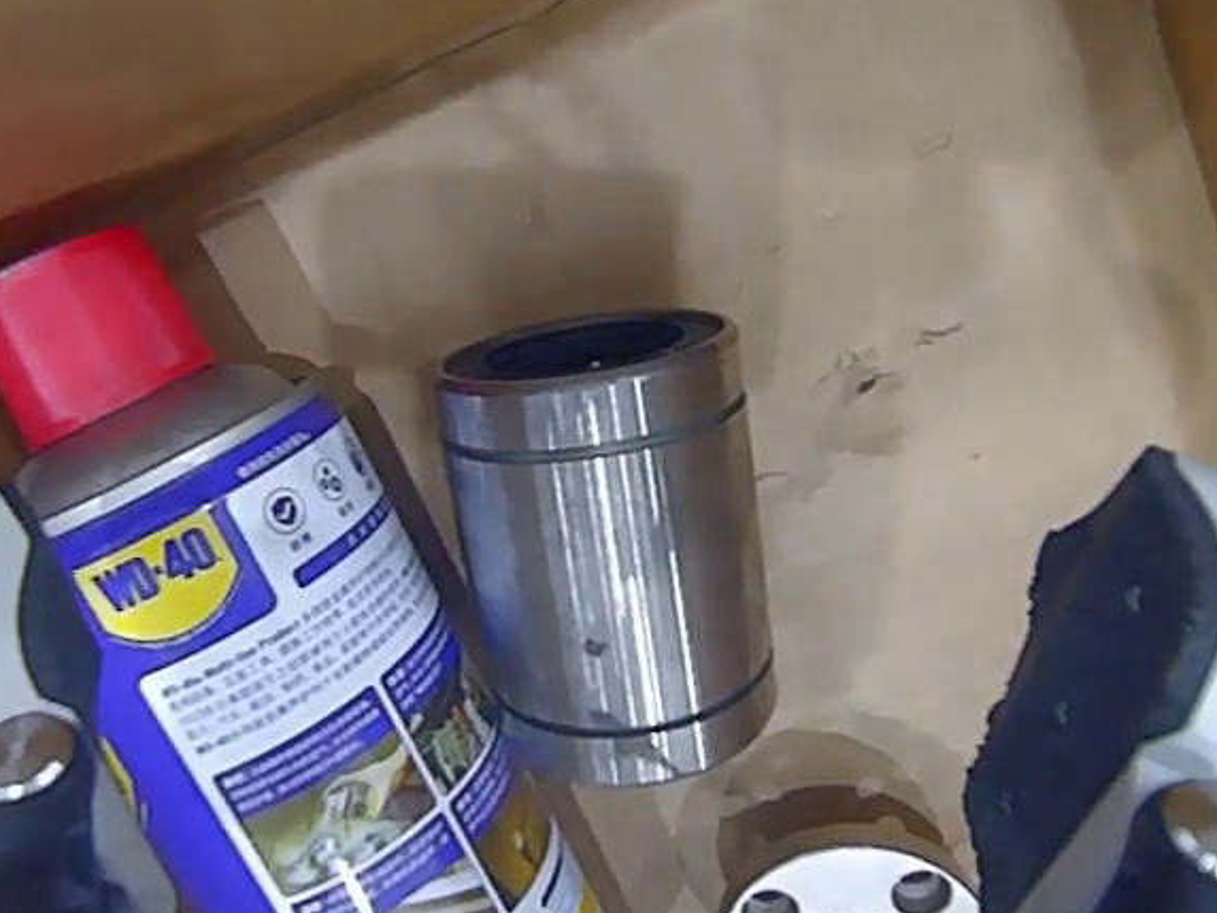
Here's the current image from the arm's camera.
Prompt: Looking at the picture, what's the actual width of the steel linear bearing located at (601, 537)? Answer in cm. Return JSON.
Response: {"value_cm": 4.8}

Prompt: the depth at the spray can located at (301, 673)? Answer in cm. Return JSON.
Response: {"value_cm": 15.5}

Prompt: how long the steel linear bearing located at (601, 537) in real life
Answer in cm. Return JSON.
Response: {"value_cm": 8.0}

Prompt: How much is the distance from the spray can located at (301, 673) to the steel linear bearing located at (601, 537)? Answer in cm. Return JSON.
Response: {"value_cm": 5.0}

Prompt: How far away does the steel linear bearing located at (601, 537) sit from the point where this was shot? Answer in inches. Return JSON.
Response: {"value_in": 6.0}

